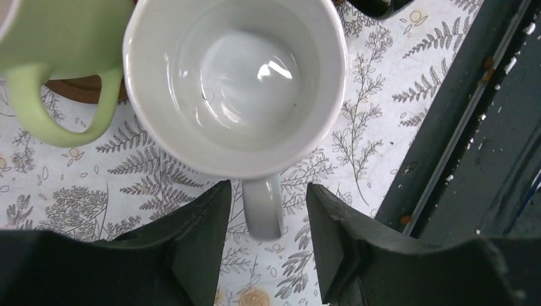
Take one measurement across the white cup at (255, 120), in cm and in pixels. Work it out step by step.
True size ≈ 7.5 cm
Opposite edges: (140, 120), (335, 120)
Size in pixels = 335 − 140 = 195 px
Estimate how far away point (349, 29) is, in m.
0.191
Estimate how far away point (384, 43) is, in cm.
19.2
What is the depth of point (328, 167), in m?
0.211
